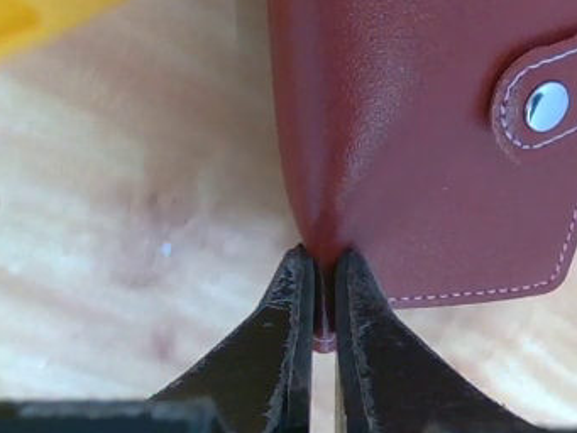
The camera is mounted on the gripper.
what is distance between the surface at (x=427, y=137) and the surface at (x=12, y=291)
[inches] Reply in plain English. distance from the surface at (x=427, y=137) to the surface at (x=12, y=291) is roughly 3.6 in
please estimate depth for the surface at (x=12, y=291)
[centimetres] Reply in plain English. Along the camera's viewing axis, the surface at (x=12, y=291) is 15.7 cm out.
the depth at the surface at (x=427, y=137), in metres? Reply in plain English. Looking through the camera, the surface at (x=427, y=137) is about 0.134 m away.
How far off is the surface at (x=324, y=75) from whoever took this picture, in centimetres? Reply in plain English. The depth of the surface at (x=324, y=75) is 12.7 cm.
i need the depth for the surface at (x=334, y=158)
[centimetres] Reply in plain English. The distance between the lens and the surface at (x=334, y=158) is 13.4 cm.
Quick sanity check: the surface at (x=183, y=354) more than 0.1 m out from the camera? yes
